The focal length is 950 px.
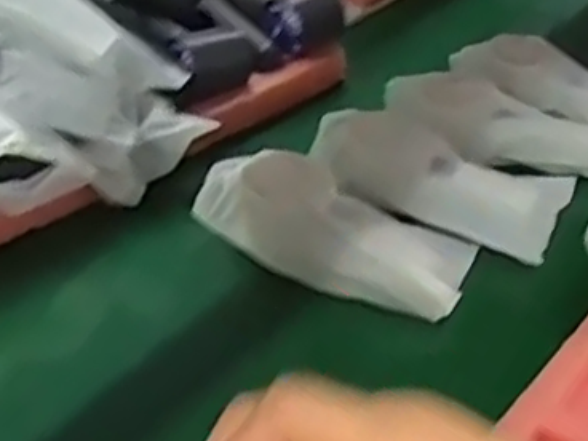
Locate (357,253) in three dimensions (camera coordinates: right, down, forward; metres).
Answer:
(0.043, 0.021, 0.632)

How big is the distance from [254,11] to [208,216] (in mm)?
291

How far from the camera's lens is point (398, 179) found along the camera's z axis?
701 mm

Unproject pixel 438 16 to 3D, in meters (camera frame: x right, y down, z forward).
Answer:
(0.166, -0.235, 1.085)

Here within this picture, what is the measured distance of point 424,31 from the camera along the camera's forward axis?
3.496 ft

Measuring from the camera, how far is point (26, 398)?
29.84 inches

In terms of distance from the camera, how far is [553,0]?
1.036 metres

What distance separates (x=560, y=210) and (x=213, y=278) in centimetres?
28.3

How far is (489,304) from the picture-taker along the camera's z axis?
2.201 ft

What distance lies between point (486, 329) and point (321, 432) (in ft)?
1.414

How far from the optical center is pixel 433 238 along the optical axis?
2.207ft

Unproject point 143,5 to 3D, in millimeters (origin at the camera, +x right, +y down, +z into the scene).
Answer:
(-126, -189, 883)

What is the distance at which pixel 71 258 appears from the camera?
76.4 cm

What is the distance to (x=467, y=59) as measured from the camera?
2.644ft

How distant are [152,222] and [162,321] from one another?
0.260 ft

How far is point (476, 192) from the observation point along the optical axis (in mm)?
683
